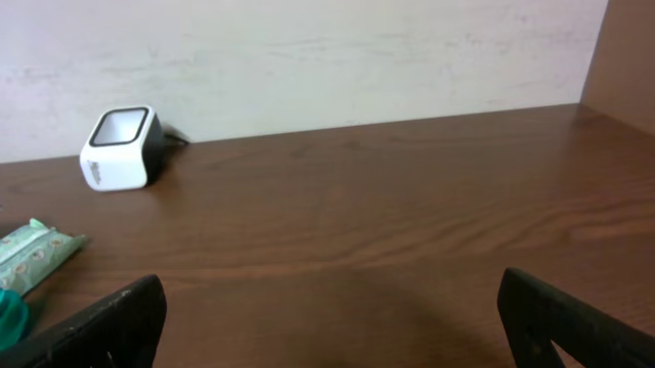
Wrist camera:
**Figure out whether the small packet lies left or right of the hand.**
left

**how far ahead of the gripper tips is the small packet along its axis
I need it in centimetres. Leave out the unit.**
20.4

